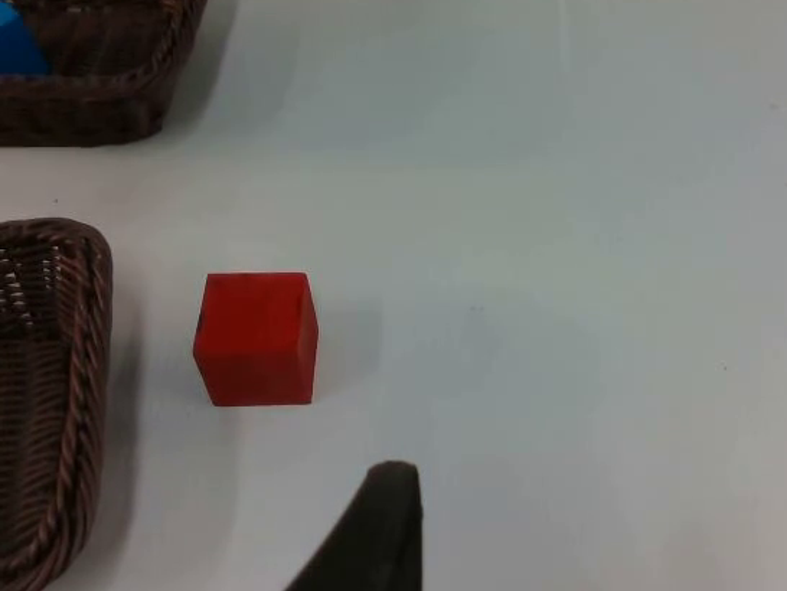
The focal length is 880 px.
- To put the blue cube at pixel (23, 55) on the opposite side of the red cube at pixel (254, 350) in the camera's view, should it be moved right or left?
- Right
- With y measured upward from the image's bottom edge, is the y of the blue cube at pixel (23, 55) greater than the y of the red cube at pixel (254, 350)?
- Yes
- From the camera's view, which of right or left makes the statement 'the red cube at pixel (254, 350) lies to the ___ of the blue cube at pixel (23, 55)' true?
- Right
